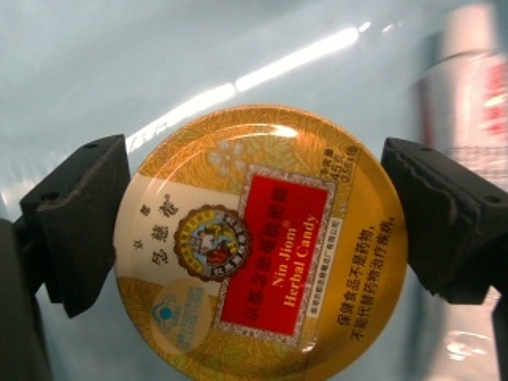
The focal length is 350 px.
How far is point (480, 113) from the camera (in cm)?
10.7
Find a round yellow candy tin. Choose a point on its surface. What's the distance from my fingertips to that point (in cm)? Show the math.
Where the fingertips would meet: at (245, 175), depth ~ 10.8 cm
Round yellow candy tin: at (261, 238), depth ~ 7.4 cm
Forward = object depth - fingertip depth = 7.4 - 10.8 = -3.4 cm
Right of the fingertips ~ 0.2 cm
Down from the fingertips ~ 1.5 cm
Total distance = sqrt(forward**2 + right**2 + down**2) = sqrt((-3.4)**2 + 0.2**2 + 1.5**2) = 3.7 cm
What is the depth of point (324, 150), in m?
0.07
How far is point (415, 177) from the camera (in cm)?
8.1
